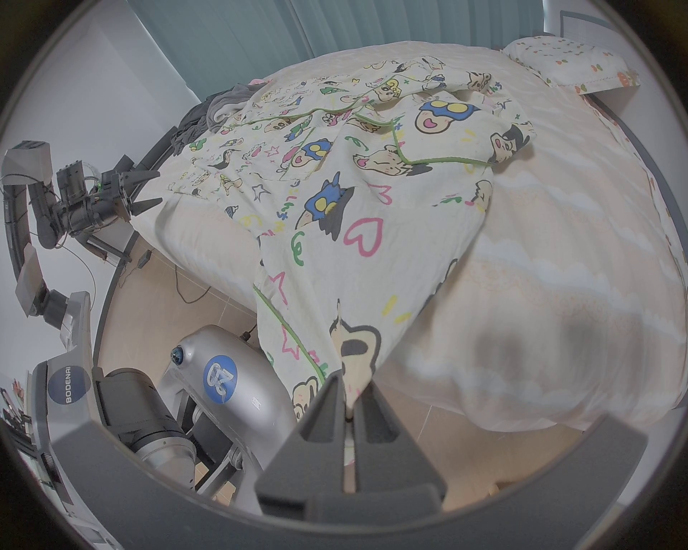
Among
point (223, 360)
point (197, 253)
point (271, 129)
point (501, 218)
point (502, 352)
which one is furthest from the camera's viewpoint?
point (223, 360)

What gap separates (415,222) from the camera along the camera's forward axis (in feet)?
0.382

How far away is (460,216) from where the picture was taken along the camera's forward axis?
0.110m

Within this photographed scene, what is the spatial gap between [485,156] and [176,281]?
1.301 m

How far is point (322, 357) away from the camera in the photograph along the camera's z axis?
0.119 metres

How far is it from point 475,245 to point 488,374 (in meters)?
0.076

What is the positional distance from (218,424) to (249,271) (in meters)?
0.365

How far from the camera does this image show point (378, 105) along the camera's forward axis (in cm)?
17.3

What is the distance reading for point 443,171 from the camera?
13.0cm

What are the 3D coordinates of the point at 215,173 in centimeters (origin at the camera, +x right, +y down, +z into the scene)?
(-20.0, -16.0, 23.0)

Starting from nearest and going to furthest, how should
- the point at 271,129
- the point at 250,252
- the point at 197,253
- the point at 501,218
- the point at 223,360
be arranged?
the point at 501,218 → the point at 250,252 → the point at 197,253 → the point at 271,129 → the point at 223,360

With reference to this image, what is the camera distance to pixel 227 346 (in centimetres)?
33.7

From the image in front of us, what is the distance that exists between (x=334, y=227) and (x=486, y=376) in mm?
138

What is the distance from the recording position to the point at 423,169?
0.139 meters

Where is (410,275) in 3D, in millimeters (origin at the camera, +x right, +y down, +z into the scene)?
(38, 0, 103)

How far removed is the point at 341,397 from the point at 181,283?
1168 millimetres

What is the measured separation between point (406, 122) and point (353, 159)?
6.1cm

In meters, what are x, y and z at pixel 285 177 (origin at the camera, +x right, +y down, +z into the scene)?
(-0.059, -0.099, 0.169)

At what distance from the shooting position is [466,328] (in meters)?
0.088

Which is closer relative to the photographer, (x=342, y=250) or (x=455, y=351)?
(x=455, y=351)

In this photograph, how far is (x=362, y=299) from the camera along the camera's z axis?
104 mm

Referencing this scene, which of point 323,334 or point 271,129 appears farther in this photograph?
point 271,129
